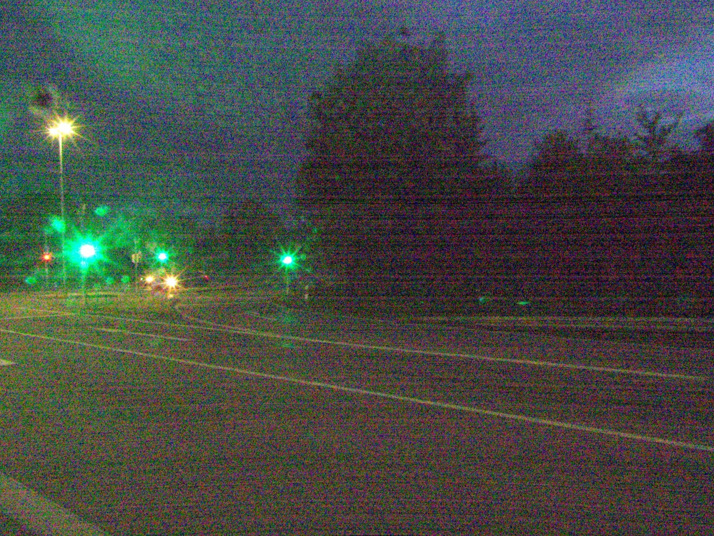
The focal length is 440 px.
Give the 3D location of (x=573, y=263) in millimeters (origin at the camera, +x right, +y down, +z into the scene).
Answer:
(8112, -168, 16089)

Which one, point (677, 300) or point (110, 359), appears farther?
point (677, 300)

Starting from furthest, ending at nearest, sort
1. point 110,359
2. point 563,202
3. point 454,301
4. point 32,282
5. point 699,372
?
point 32,282 → point 454,301 → point 563,202 → point 110,359 → point 699,372

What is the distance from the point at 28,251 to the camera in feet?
176

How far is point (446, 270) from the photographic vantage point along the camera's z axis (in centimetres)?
2011

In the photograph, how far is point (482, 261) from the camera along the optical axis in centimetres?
1844

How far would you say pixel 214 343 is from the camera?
10246 mm

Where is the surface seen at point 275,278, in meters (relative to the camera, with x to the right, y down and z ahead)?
(-9.89, 1.24, 53.88)

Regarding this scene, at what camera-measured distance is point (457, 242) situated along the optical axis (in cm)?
1938

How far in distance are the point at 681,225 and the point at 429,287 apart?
9.84m

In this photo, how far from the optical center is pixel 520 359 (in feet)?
27.4

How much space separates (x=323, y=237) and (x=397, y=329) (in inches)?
640

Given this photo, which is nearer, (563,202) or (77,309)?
(563,202)

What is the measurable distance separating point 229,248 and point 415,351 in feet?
189

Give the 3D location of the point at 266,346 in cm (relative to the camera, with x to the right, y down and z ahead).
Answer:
(-201, 168, 981)

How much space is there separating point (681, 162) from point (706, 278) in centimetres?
367

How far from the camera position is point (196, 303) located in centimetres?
2418

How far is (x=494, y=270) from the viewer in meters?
18.2

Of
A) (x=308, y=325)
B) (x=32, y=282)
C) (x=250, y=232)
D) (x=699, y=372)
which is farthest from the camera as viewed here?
(x=250, y=232)

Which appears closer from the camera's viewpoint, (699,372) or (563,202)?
(699,372)

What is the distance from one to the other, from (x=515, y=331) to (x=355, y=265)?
1395cm

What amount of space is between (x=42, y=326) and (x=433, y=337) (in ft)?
37.3

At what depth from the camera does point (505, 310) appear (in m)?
16.9
